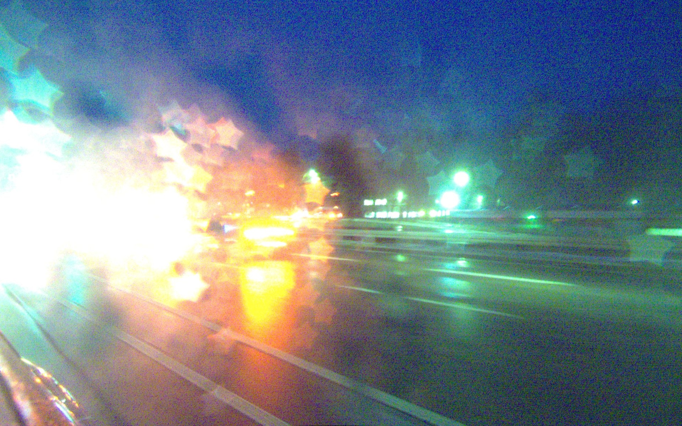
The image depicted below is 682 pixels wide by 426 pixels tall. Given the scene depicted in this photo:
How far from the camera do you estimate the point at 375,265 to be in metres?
10.5

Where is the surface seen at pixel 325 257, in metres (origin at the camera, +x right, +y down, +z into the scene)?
(-0.36, 1.61, 12.97)

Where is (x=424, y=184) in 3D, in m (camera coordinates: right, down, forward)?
(13.93, -4.27, 55.82)

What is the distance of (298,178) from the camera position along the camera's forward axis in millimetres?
43421

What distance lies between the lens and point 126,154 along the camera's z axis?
147 ft

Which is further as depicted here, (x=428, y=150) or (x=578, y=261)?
(x=428, y=150)

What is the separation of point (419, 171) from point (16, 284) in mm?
52943

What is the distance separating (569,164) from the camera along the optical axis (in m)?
38.6

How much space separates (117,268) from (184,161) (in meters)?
28.4

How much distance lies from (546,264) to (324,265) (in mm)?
6884

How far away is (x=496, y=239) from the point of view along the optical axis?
40.4 feet

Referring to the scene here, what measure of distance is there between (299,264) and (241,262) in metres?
2.19

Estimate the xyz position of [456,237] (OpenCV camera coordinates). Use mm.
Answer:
(4524, 931, 13301)

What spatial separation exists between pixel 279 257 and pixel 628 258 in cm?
1067

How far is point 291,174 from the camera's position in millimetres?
41170

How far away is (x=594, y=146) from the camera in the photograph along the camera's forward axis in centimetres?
3532

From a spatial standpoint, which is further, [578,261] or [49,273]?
[578,261]

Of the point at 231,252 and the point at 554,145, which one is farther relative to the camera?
the point at 554,145

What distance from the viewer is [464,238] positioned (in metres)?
13.0

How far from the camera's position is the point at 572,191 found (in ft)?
124

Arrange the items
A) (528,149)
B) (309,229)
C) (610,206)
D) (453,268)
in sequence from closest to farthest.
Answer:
(453,268) < (309,229) < (528,149) < (610,206)

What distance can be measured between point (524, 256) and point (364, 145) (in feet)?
81.6

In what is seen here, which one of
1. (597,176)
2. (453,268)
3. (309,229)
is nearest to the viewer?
(453,268)
